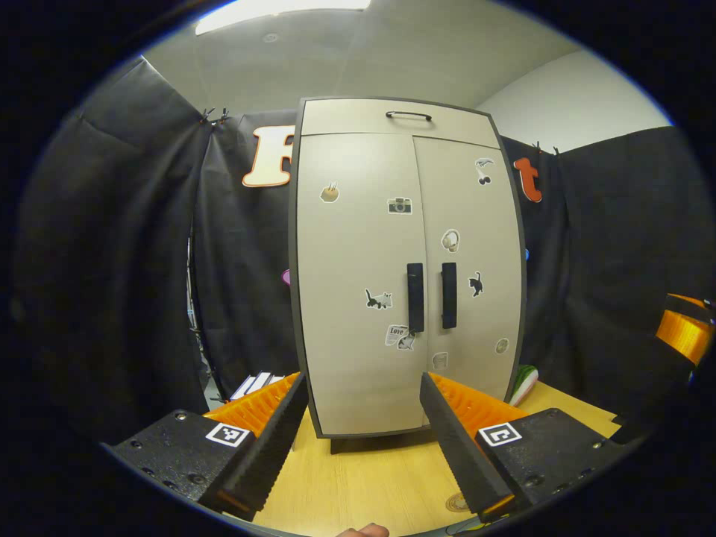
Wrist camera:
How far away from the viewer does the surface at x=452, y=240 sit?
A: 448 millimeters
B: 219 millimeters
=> A: 448 millimeters
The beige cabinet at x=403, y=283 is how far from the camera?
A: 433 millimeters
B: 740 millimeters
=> A: 433 millimeters
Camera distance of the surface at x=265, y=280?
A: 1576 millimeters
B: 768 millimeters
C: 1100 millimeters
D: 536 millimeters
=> B: 768 millimeters
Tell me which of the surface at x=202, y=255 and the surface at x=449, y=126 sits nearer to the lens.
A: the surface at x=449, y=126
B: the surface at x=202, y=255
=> A: the surface at x=449, y=126
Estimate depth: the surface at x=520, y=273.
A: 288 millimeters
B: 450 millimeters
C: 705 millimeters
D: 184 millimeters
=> B: 450 millimeters
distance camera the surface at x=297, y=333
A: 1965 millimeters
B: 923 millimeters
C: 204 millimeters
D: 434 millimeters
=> D: 434 millimeters
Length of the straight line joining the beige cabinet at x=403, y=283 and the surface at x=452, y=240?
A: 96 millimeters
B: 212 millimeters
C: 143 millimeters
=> C: 143 millimeters
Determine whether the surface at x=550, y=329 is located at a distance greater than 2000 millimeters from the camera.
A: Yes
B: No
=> B: No
